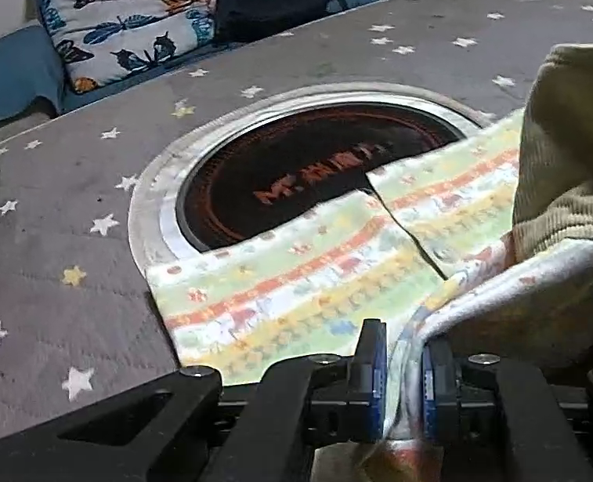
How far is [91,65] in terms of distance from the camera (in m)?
1.685

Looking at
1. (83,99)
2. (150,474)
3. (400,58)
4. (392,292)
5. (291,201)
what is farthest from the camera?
(83,99)

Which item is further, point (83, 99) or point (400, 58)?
point (83, 99)

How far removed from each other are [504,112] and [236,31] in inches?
55.01

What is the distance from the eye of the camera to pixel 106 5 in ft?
5.678

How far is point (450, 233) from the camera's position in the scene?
0.354 metres

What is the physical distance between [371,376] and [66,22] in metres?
1.918

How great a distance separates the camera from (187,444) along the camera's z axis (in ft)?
0.268

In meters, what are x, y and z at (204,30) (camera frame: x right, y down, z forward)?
(-0.313, -0.663, 1.767)

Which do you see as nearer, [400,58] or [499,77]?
[499,77]

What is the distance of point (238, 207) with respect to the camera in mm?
439

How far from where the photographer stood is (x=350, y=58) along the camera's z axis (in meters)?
0.626

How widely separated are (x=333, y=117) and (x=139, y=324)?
0.270 metres

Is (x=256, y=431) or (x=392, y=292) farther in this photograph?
(x=392, y=292)

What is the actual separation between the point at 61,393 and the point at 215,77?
0.443m

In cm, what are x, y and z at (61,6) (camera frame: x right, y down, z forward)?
(-80.8, -74.2, 170.7)

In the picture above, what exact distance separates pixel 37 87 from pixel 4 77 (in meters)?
0.123

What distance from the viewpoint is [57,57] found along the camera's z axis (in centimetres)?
167.5

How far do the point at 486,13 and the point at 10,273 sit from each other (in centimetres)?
62.1

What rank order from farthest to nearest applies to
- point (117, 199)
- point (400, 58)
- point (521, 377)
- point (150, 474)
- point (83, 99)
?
1. point (83, 99)
2. point (400, 58)
3. point (117, 199)
4. point (521, 377)
5. point (150, 474)

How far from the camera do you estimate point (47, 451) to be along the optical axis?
0.231 feet

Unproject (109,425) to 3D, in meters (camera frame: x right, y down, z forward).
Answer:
(-0.030, 0.028, 0.084)

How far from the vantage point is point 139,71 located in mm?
1696
